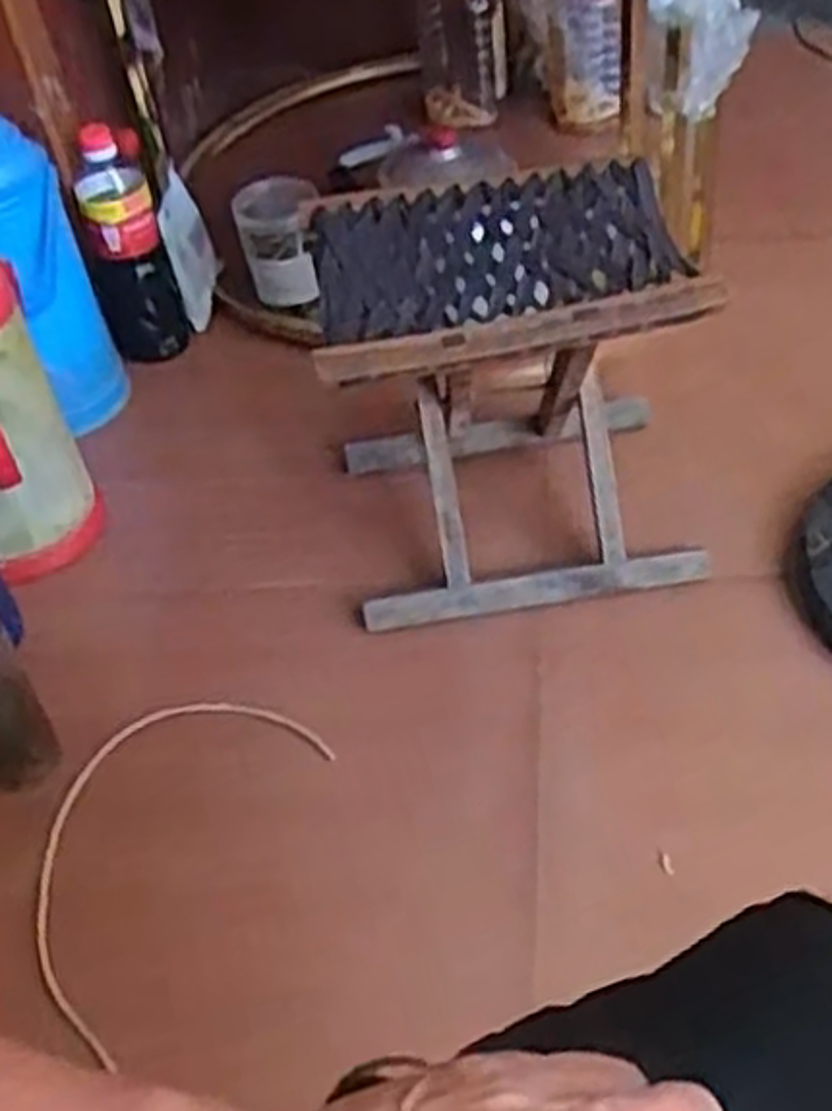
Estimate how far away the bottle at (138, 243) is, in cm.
132.7
